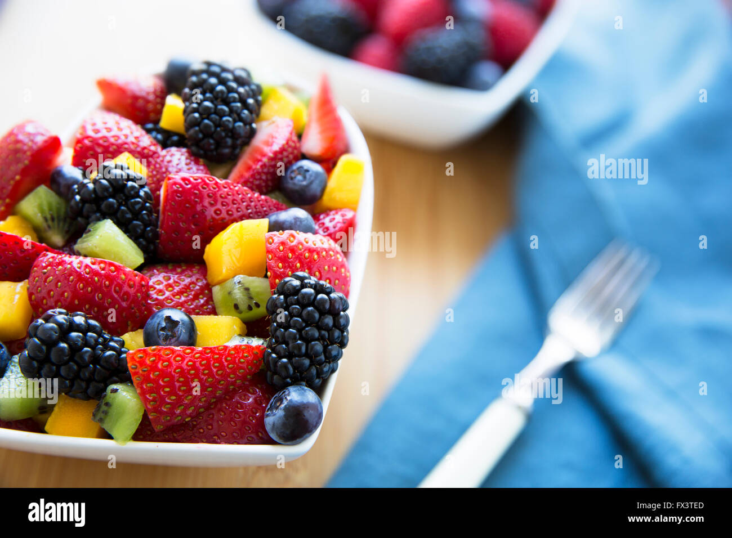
| the kiwi slice @ [109, 245] distance from viewpoint | 0.26 meters |
| width across the blackberry @ [305, 332] | 0.02 meters |
| object length the sliced strawberry @ [222, 419] | 0.04 meters |
| the sliced strawberry @ [222, 419] camera depth | 0.25 meters |
| the silver fork @ [560, 347] / the blackberry @ [305, 332] distance | 0.11 meters |
